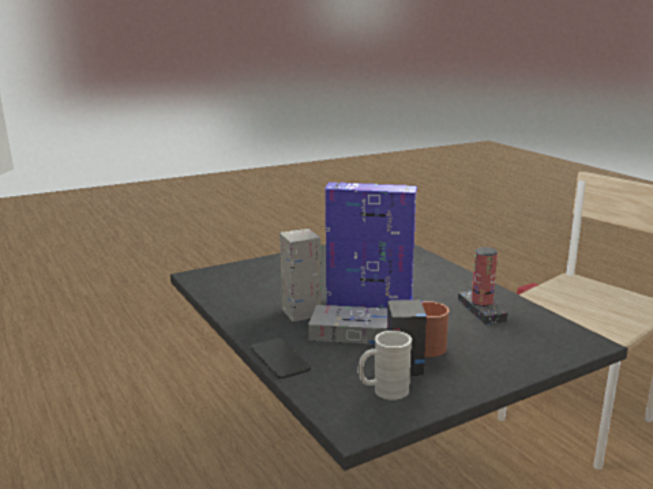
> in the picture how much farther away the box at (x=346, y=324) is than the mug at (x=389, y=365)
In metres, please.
0.23
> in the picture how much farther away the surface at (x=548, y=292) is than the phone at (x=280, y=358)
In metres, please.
0.92
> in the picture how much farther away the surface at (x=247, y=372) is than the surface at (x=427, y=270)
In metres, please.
0.86
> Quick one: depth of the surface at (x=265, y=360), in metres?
1.37
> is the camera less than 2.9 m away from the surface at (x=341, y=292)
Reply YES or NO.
YES
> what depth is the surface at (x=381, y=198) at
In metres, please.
1.51
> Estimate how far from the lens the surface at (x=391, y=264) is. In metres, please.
1.56
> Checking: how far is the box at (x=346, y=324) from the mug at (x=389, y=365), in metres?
0.25
